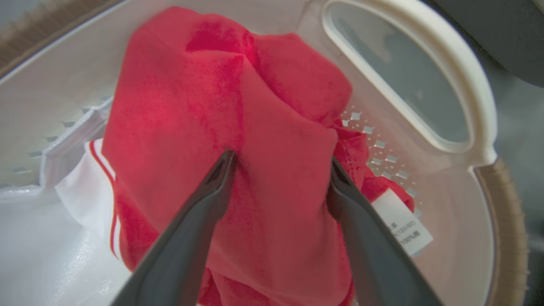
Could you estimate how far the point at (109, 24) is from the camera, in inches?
3.6 inches.
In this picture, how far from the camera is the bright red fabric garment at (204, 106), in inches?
3.9 inches.
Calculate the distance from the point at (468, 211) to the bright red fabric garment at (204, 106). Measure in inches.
5.9 inches.
